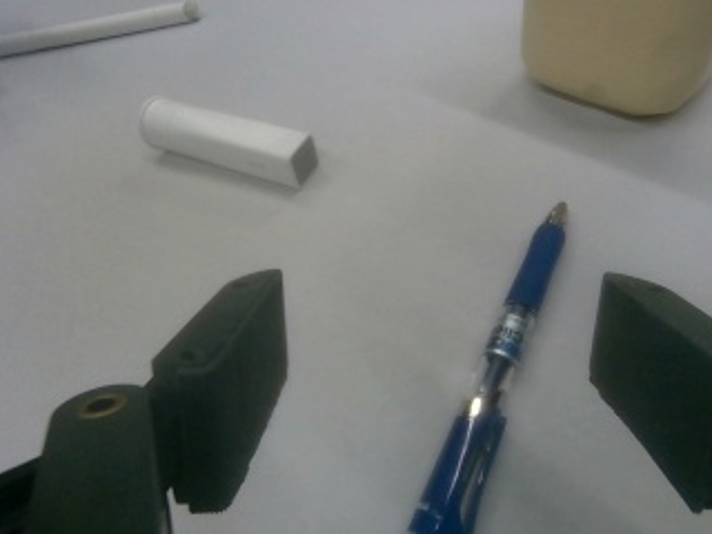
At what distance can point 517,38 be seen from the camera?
0.898ft

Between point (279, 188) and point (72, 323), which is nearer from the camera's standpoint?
point (72, 323)

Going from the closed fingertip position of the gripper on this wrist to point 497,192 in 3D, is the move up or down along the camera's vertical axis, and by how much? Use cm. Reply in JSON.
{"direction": "up", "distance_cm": 3.9}

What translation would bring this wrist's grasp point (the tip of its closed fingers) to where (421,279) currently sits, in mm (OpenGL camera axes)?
(7, 2, -72)

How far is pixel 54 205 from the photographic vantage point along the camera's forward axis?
24.9 centimetres

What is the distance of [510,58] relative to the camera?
0.263 m

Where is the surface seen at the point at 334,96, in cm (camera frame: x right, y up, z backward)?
(-1.1, 9.3, -26.7)

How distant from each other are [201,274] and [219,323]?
0.133m

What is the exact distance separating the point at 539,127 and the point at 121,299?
0.200 m

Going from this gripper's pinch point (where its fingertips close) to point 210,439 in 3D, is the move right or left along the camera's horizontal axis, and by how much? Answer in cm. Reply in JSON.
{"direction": "left", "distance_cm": 3.8}

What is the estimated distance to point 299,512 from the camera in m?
0.141

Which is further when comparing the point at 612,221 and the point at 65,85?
the point at 65,85

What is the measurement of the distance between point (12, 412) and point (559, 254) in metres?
0.203

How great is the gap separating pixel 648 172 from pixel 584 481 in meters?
0.134

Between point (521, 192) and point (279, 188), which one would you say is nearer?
point (521, 192)

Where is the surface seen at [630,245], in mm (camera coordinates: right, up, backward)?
(104, 8, -175)

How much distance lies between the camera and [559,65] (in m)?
0.216

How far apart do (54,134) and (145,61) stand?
0.079 m

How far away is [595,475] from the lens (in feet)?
0.430

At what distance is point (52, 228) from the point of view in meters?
0.239

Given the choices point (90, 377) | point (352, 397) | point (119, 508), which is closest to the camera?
point (119, 508)

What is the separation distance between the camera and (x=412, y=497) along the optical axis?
13.7cm

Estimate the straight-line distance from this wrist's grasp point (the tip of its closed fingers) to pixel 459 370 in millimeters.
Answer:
57

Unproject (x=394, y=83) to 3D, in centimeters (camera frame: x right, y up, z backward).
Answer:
(2.2, 10.1, -26.6)

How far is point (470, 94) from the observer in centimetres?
24.9

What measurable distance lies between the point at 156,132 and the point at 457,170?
146 mm

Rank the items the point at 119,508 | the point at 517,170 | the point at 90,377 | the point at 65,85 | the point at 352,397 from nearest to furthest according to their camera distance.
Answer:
the point at 119,508
the point at 352,397
the point at 90,377
the point at 517,170
the point at 65,85
